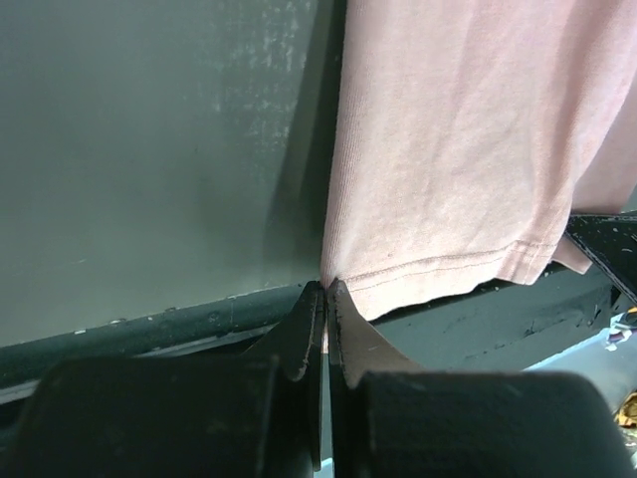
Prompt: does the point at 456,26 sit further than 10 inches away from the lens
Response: No.

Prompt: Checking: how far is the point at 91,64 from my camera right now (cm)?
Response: Around 9.5 centimetres.

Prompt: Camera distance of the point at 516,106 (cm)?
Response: Around 16.3 centimetres.

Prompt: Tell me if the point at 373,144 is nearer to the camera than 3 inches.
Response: No.

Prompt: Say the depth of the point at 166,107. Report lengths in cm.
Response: Around 10.8 centimetres.

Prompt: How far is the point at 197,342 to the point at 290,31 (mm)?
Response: Around 134 millimetres.

